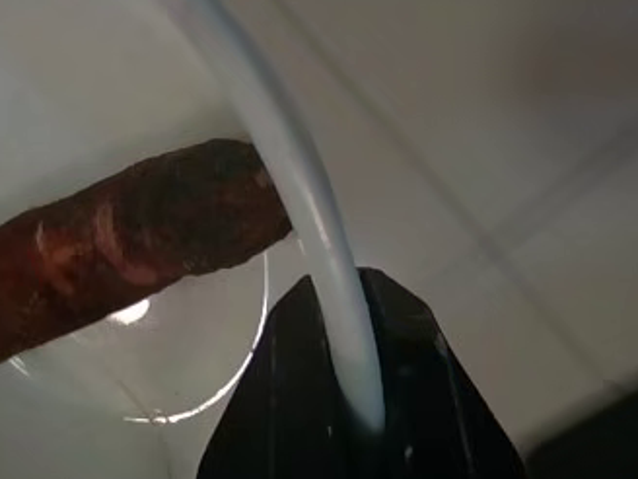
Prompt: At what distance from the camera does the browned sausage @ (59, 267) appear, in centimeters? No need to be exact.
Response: 12 centimetres

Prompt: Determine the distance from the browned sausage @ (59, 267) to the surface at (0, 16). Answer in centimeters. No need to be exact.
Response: 4 centimetres

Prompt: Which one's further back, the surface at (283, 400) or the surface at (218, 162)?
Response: The surface at (218, 162)

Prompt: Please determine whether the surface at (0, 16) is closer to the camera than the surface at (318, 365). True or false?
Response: False

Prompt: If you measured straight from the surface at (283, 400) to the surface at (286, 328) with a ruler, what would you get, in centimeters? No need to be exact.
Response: 1 centimetre

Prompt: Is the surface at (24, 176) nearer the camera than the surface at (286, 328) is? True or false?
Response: False

